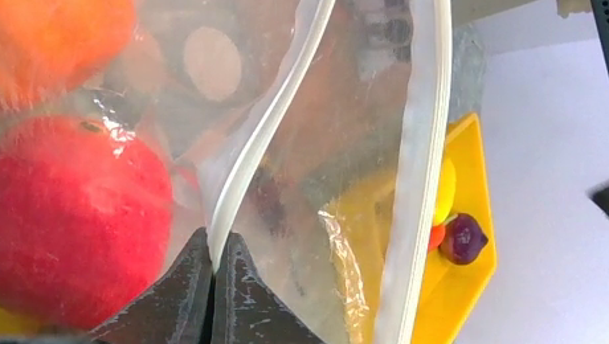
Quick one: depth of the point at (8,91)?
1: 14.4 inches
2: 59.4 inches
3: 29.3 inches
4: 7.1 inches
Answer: 4
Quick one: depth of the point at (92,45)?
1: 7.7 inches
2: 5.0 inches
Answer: 1
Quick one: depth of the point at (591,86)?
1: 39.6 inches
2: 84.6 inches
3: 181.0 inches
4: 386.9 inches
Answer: 1
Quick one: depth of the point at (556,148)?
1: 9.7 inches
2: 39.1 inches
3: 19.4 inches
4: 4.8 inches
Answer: 2
